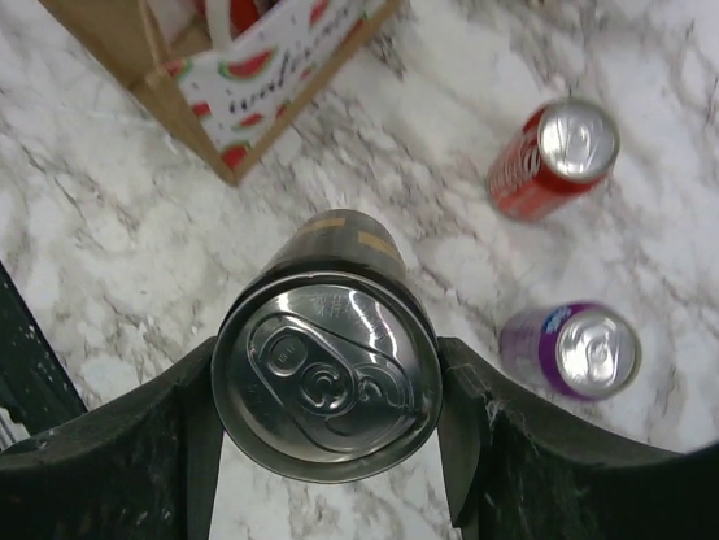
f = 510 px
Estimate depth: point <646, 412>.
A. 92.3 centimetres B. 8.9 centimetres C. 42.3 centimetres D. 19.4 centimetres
C
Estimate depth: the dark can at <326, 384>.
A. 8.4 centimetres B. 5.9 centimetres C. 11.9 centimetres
C
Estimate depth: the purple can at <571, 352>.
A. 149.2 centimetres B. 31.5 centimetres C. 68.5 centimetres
B
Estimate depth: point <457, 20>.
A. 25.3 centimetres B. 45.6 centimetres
B
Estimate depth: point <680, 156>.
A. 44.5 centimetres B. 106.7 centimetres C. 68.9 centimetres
A
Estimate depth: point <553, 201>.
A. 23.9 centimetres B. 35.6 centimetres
B
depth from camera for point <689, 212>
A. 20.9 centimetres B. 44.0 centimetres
B
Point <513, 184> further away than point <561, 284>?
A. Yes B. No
B
